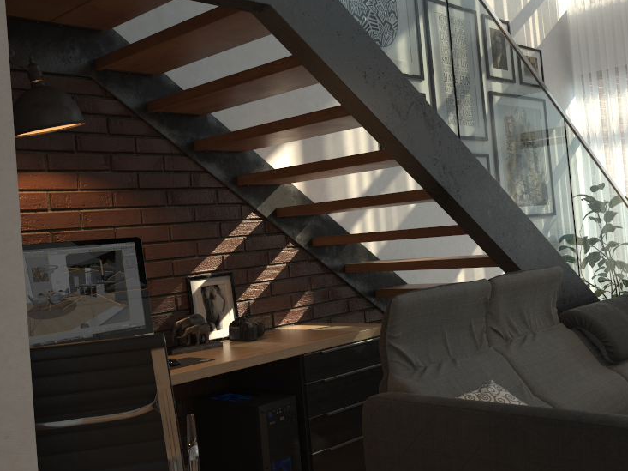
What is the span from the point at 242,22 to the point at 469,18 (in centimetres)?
121

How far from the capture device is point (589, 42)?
21.3 ft

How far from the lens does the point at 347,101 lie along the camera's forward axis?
113 inches

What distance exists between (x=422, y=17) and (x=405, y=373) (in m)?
1.52

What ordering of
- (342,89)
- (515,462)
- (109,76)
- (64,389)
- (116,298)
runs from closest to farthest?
(64,389) < (515,462) < (342,89) < (116,298) < (109,76)

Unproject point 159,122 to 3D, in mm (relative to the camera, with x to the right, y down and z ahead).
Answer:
(-730, -537, 3628)

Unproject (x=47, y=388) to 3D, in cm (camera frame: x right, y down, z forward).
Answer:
(-71, 41, 208)

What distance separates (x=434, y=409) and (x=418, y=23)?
1652 millimetres

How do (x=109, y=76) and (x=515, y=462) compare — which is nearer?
(x=515, y=462)

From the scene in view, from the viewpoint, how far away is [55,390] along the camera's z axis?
2086mm

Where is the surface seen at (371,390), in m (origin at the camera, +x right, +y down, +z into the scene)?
(0.28, 0.75, 3.68)

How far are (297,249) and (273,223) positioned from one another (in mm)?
229

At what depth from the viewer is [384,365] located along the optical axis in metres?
2.73

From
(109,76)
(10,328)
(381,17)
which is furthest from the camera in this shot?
(109,76)

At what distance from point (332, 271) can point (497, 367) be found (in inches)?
61.1

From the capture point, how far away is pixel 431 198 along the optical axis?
3.38 m

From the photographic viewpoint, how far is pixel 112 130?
347 cm

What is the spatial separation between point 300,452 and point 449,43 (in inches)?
76.6

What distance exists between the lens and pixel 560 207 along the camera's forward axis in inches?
158

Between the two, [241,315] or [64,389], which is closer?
[64,389]

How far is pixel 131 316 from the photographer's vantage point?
3274 millimetres

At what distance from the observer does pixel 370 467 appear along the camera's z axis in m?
2.65

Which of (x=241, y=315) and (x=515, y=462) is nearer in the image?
(x=515, y=462)
